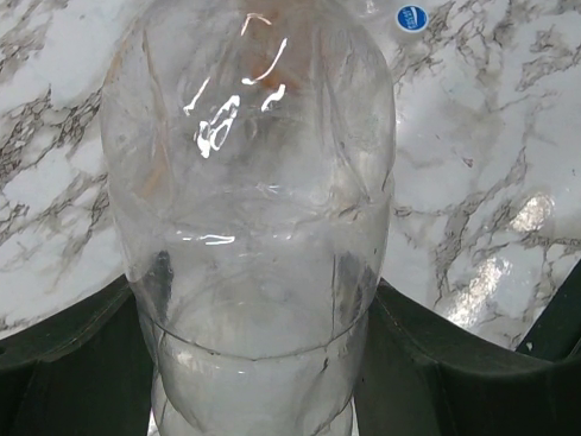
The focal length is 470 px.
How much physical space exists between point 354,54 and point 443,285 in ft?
0.673

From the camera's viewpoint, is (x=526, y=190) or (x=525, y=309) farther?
(x=526, y=190)

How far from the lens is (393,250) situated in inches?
14.05

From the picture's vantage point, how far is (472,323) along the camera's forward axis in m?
0.343

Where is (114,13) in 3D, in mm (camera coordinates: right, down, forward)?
(-159, -185, 410)

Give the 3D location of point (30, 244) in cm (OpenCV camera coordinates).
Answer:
(-20.3, 2.0, 35.5)

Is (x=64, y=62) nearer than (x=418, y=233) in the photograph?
No

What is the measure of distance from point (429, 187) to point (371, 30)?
0.150m

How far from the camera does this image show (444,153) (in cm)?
37.6

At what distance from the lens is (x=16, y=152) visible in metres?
0.375

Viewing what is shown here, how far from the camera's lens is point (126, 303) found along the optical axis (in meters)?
0.108

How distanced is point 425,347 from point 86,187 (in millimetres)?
347

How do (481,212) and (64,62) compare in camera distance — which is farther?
(64,62)

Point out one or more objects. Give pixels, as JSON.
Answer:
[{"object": "clear bottle", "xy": [250, 144]}]

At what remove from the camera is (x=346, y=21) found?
405 millimetres

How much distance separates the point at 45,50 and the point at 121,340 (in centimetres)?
39.2

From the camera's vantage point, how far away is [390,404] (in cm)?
8.8

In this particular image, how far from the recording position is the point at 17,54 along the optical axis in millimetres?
399
